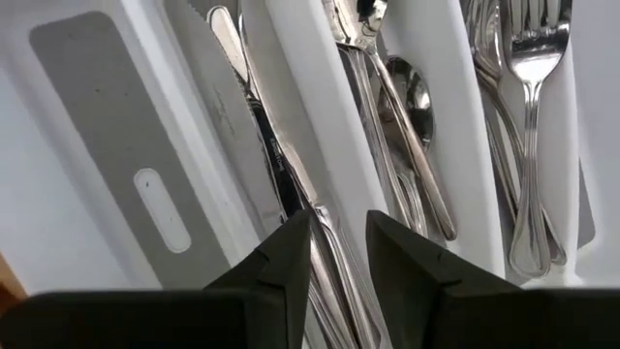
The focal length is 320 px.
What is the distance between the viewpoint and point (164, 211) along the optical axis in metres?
0.144

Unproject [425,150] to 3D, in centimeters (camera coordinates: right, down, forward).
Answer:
(5.9, -1.1, 16.0)

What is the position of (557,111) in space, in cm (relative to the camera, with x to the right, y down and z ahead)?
(13.3, -3.3, 16.7)

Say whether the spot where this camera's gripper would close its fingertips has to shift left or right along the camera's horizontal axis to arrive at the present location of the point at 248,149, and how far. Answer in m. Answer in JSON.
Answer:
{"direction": "left", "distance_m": 0.039}

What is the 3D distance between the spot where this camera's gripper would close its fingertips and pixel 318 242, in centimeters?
5.4

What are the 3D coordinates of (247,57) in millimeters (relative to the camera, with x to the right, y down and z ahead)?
(-27, -51, 140)

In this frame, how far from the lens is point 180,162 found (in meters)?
0.143

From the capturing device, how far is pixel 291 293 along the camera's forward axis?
6.1 cm

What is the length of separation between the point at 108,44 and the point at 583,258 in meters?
0.313

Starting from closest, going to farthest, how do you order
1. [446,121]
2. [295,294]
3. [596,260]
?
[295,294]
[446,121]
[596,260]

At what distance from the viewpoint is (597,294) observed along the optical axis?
0.115 feet

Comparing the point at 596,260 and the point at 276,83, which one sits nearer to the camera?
the point at 276,83

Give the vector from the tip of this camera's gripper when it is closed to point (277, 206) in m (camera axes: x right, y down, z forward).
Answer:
(-0.026, -0.002, 0.044)

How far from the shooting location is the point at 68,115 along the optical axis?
0.128 meters

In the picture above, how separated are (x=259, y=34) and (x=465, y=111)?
10.1 cm

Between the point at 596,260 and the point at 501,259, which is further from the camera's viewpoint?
the point at 596,260

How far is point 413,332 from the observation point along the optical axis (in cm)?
7.0

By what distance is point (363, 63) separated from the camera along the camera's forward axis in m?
0.143

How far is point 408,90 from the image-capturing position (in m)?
0.151

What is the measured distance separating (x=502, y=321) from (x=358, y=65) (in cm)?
12.2

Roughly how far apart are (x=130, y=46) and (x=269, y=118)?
0.215 ft

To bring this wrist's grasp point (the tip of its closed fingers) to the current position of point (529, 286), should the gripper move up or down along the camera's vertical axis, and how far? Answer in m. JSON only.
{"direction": "down", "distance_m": 0.055}

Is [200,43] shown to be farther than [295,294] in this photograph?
Yes

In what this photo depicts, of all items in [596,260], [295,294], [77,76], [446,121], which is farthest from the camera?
[596,260]

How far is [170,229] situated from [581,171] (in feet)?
0.864

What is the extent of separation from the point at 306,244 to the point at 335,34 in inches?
3.80

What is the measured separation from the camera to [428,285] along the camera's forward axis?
0.062 meters
